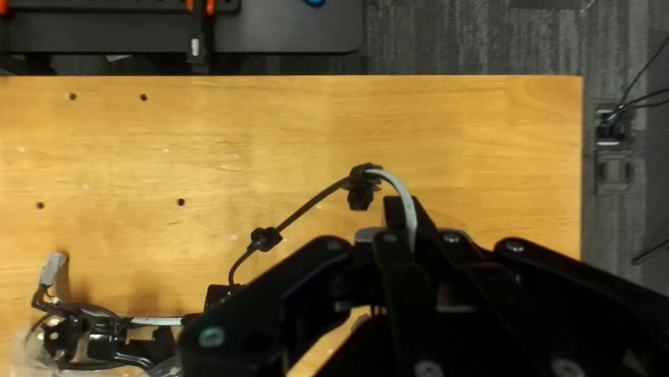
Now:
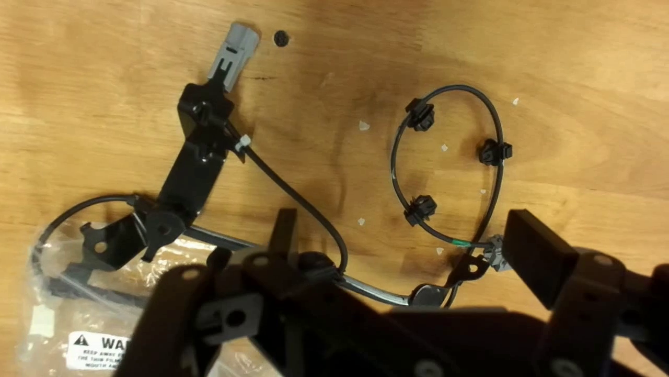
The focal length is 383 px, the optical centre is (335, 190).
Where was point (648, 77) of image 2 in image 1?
[403, 177]
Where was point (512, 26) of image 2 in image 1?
[311, 170]
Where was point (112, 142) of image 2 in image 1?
[111, 272]
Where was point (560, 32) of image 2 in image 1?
[339, 167]
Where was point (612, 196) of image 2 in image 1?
hidden
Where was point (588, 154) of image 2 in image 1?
hidden
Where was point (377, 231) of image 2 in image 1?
hidden
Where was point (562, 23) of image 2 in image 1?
[338, 163]
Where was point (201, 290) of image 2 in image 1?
on the gripper
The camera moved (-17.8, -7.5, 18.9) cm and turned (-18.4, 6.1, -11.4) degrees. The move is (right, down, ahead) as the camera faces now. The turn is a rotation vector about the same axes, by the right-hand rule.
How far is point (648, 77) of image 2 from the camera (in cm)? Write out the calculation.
Same point in image 1: (403, 177)
Lens distortion: small
With the camera's turn undone = (403, 177) rotated by (18.4, -6.1, 11.4) degrees = (378, 61)
Disparity in x = 378 - 648 = -270 px
Pixels from centre = 378 - 335 = 43 px
Depth = (focal length · move right - pixels from centre · move ahead) / disparity = (383 · (-17.8) - 43 · 18.9) / (-270) = (-6817.4 - 812.7) / (-270) = -7630.1 / (-270) = 28.3 cm
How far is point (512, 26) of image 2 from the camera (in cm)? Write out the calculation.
Same point in image 1: (311, 170)
Lens distortion: small
With the camera's turn undone = (311, 170) rotated by (18.4, -6.1, 11.4) degrees = (284, 30)
Disparity in x = 284 - 512 = -228 px
Pixels from centre = 284 - 335 = -51 px
Depth = (focal length · move right - pixels from centre · move ahead) / disparity = (383 · (-17.8) - (-51) · 18.9) / (-228) = (-6817.4 - (-963.9)) / (-228) = -5853.5 / (-228) = 25.7 cm
